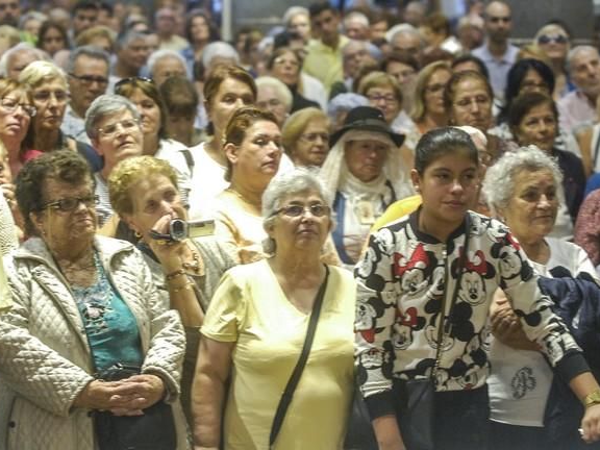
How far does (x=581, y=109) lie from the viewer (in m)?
22.0

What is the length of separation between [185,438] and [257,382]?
0.34m

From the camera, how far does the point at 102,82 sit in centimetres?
1786

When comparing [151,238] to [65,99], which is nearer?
[151,238]

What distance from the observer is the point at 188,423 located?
11.8m

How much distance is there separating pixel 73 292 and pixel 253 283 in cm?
71

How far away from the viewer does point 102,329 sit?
11030mm

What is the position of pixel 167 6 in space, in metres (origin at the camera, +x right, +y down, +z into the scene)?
(-1.28, -2.10, 29.97)

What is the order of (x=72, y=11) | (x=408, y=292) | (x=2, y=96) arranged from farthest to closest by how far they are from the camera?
(x=72, y=11) → (x=2, y=96) → (x=408, y=292)

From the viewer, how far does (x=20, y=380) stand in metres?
10.8

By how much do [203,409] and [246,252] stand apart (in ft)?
4.87

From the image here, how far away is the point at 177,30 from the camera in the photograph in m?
28.2

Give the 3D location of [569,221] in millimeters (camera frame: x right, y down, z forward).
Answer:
(1354, -18, 15668)

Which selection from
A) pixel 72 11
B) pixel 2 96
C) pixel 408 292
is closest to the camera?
pixel 408 292

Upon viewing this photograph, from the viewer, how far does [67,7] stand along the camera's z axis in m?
33.4

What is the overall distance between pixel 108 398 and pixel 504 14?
1464 centimetres

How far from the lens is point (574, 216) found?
16441mm

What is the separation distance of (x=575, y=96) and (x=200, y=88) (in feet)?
8.91

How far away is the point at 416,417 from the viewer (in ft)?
35.6

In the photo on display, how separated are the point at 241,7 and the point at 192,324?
1906 cm

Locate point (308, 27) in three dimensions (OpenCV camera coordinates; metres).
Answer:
(0.08, -1.71, 26.91)

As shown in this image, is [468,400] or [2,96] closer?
[468,400]
